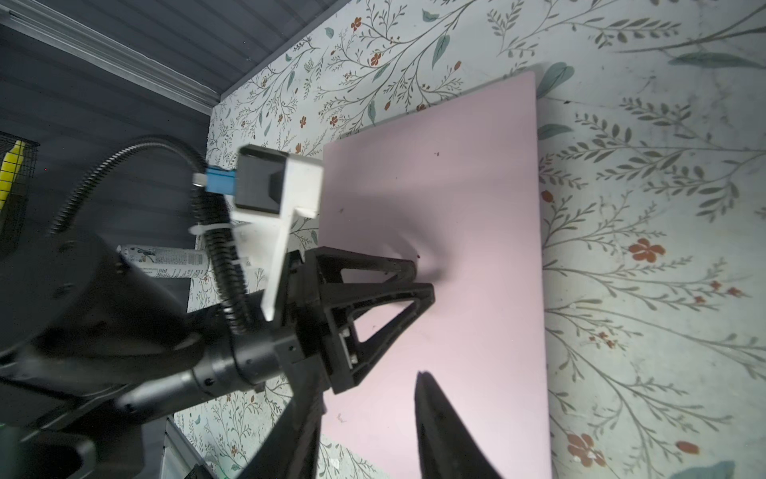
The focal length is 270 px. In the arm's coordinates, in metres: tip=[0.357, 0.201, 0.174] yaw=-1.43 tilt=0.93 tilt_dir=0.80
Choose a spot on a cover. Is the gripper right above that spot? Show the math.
Cover: pixel (477, 186)
Where the gripper would land: (487, 338)
Gap right in the picture ≈ 0.005 m (measured parallel to the ground, though from here the point appears left of the landing spot)
Gap up in the picture ≈ 0.113 m
Picture right, in the arm's axes = (cos(yaw), sin(yaw)) = (cos(-1.43), sin(-1.43)) = (0.140, -0.990)
Picture up, in the arm's axes = (-sin(yaw), cos(yaw)) = (0.990, 0.140)
Move = gap right × picture right + gap up × picture up = 0.005 × (0.140, -0.990) + 0.113 × (0.990, 0.140) = (0.113, 0.011) m
Target = tip + move = (0.357, 0.201) + (0.113, 0.011) = (0.470, 0.212) m
Distance to move = √(0.113² + 0.011²) = 0.114 m
Lined up (within 0.02 m)? 0.114 ≥ 0.02, so no
